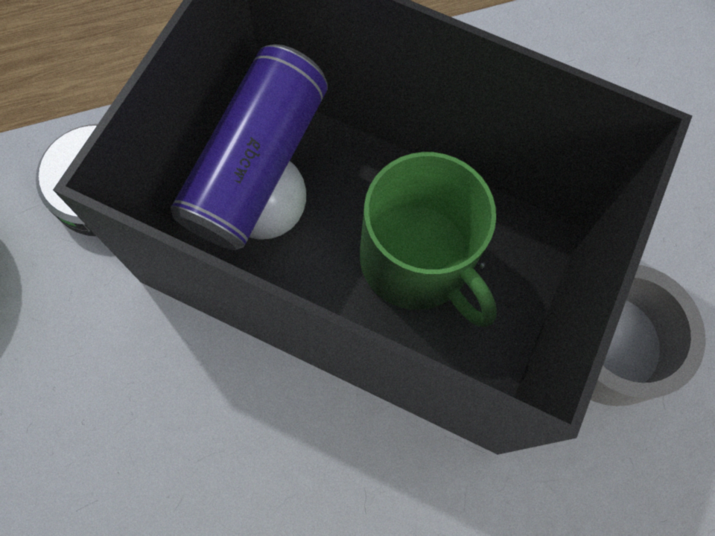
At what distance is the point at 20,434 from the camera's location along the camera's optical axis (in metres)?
0.483

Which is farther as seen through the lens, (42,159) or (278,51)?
(42,159)

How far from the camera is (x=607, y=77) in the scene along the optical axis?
59.2 cm

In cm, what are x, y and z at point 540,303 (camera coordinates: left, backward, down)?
(-14.2, -52.2, 2.8)

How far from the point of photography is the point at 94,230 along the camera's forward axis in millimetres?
410

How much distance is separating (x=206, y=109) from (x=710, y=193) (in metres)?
0.414

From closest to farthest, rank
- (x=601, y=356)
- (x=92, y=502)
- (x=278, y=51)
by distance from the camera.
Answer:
(x=601, y=356) → (x=278, y=51) → (x=92, y=502)

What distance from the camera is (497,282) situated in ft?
1.727

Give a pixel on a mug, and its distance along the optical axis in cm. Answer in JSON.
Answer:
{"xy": [428, 234], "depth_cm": 52.9}

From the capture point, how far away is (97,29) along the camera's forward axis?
165.9cm

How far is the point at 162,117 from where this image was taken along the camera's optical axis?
16.89 inches

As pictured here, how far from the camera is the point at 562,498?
480 mm

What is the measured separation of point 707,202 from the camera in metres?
0.557

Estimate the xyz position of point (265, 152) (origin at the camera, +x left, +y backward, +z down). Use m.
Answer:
(0.059, -0.430, -0.074)

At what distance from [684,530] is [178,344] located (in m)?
0.390

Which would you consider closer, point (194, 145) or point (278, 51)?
point (278, 51)

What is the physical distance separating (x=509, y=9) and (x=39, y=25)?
1.442 m

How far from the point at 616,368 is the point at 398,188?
0.215 metres
